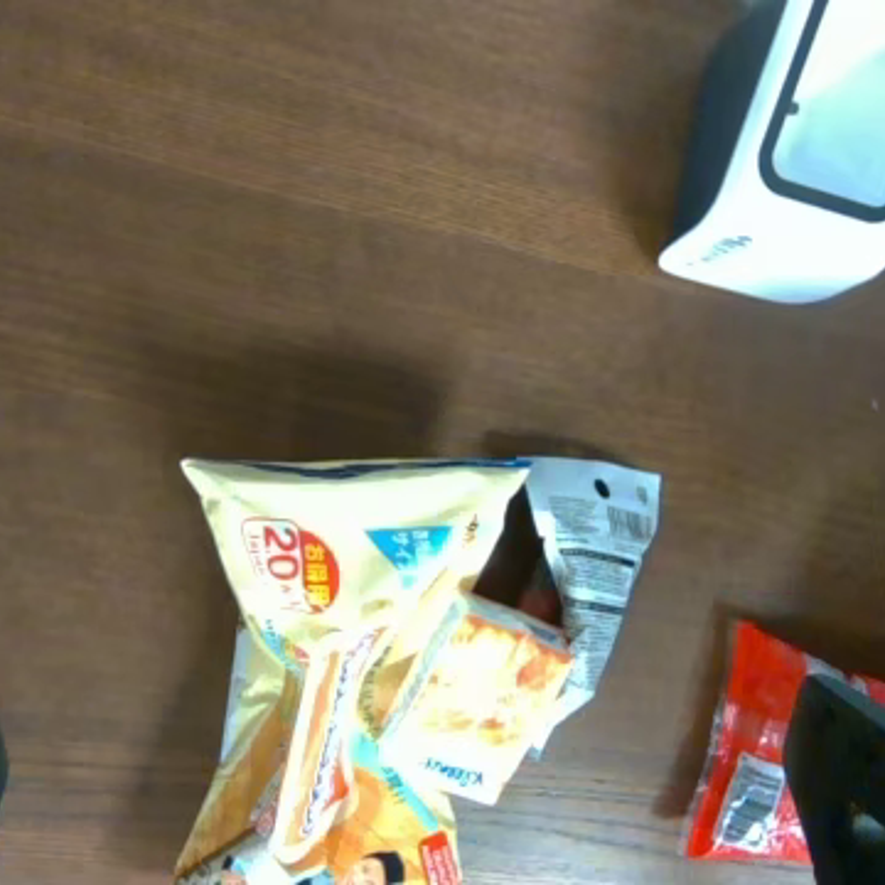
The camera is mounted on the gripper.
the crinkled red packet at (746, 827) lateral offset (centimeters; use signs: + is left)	-17
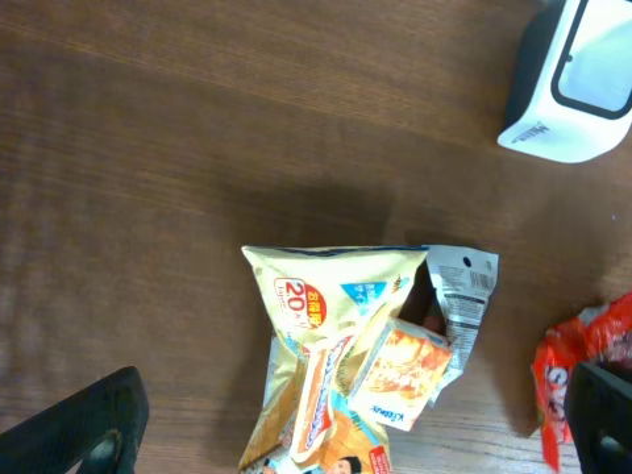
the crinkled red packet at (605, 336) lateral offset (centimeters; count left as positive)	-21
